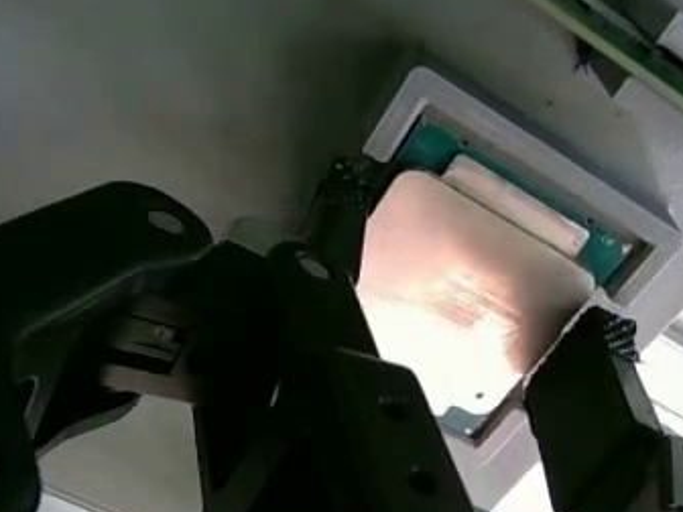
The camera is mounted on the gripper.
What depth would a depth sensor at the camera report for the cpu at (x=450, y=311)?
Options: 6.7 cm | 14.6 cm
14.6 cm
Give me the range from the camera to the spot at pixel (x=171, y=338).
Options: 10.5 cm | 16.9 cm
10.5 cm
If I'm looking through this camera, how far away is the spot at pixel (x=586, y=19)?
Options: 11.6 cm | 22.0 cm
11.6 cm
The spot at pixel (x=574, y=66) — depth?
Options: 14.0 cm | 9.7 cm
14.0 cm
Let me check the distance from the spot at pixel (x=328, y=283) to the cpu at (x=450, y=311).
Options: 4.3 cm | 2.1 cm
4.3 cm
